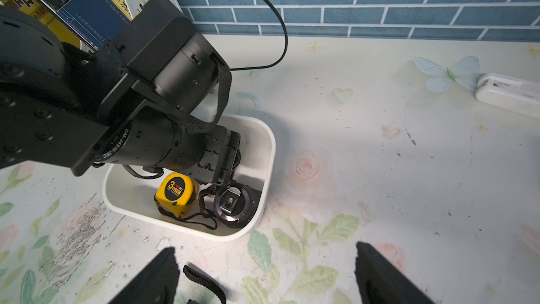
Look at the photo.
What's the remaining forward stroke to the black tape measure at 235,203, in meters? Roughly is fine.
About 0.16 meters, forward only.
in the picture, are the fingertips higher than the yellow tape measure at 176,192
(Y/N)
N.
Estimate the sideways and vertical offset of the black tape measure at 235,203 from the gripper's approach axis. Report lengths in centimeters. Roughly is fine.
The alignment correction needed for the black tape measure at 235,203 in the gripper's frame is 4 centimeters to the left and 12 centimeters down.
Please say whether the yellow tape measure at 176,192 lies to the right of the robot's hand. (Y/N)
N
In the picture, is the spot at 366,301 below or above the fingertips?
In the picture, the spot at 366,301 is below the fingertips.
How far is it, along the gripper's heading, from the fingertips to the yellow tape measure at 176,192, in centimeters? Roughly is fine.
About 19 centimeters.
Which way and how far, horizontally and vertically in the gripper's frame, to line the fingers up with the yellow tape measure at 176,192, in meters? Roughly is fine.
It's 0.13 meters to the left and 0.13 meters down in the gripper's frame.
